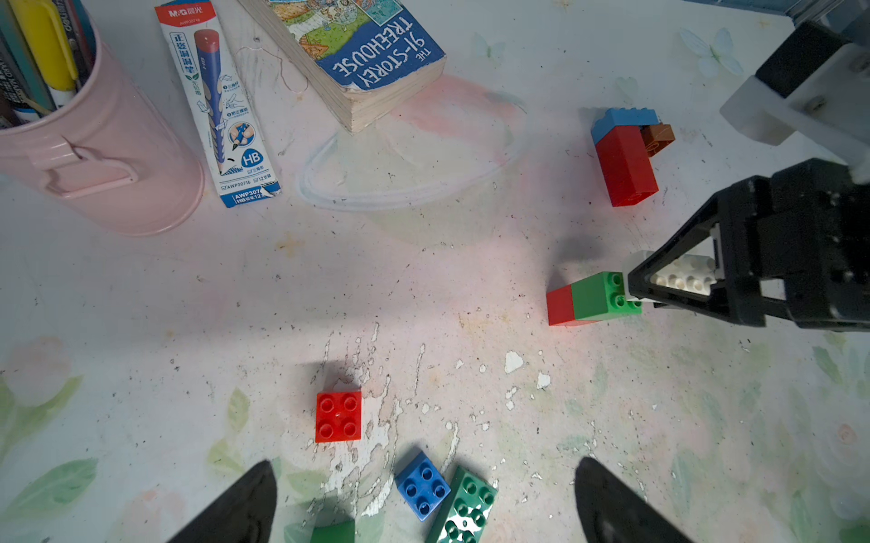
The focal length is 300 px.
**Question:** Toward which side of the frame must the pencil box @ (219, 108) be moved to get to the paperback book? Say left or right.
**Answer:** right

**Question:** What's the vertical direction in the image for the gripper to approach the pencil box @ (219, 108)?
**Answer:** up

